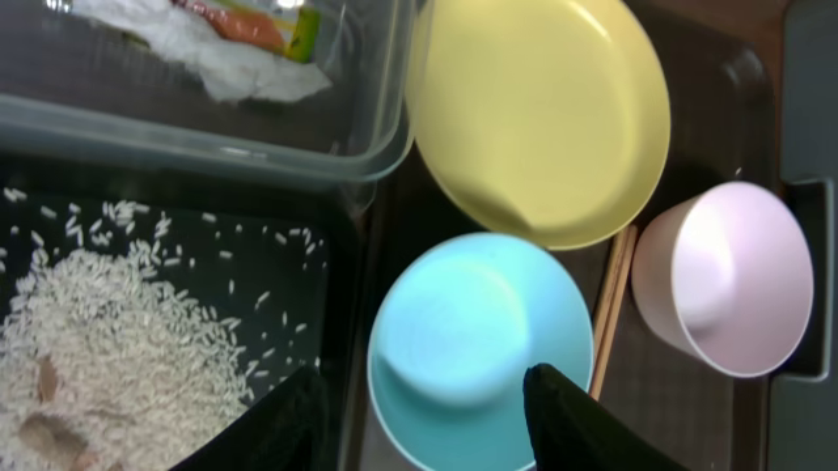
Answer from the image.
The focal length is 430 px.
[request] Teleop check — nudging the hand 30 centimetres forward, would it still be short of the bowl at (723, 275)? Return a boolean.
[reply] false
[request] Can you confirm the bowl at (723, 275) lies to the right of the end effector? Return a boolean.
[reply] true
